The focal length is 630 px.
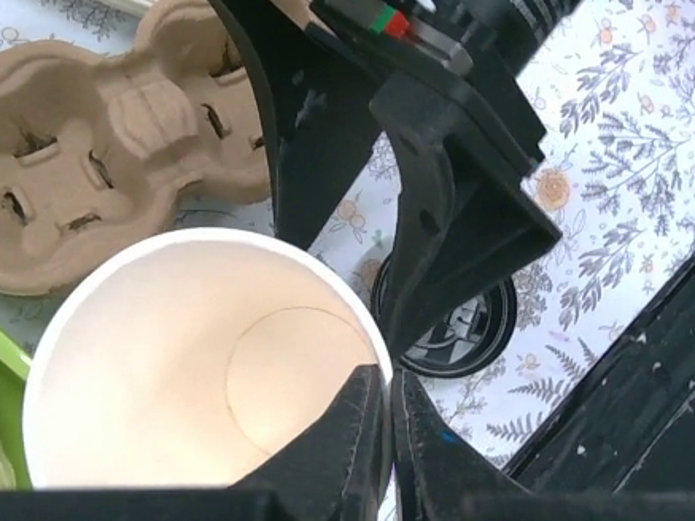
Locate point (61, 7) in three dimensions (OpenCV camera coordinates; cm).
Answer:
(-16.2, -14.3, 37.5)

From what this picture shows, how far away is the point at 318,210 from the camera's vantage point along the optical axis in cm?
27.2

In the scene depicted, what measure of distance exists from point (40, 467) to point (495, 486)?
0.388 ft

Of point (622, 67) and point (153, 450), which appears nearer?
point (153, 450)

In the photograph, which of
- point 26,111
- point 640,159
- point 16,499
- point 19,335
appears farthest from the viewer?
point 640,159

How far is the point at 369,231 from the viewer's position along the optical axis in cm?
40.3

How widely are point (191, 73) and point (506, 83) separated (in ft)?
0.722

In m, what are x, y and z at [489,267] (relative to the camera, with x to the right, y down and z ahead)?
(0.051, 0.003, 0.223)

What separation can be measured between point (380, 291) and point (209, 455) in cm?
20.6

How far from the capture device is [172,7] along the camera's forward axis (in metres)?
0.316

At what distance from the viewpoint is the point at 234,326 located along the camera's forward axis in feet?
0.636

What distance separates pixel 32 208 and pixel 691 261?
454 millimetres

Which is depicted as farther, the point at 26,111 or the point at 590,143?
the point at 590,143

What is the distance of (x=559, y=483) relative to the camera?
41.3 cm

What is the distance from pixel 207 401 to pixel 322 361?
0.037m

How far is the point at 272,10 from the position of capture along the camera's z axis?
208 mm

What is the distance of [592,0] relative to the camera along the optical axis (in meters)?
0.486

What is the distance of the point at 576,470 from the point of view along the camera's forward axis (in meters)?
0.418

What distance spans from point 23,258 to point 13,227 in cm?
1.7

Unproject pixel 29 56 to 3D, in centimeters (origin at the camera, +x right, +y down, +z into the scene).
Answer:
(-14.2, -9.1, 29.6)

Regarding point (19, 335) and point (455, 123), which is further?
point (19, 335)

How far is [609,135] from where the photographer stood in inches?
18.48

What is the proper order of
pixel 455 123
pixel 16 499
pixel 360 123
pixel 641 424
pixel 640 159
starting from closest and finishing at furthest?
pixel 16 499 < pixel 455 123 < pixel 360 123 < pixel 641 424 < pixel 640 159
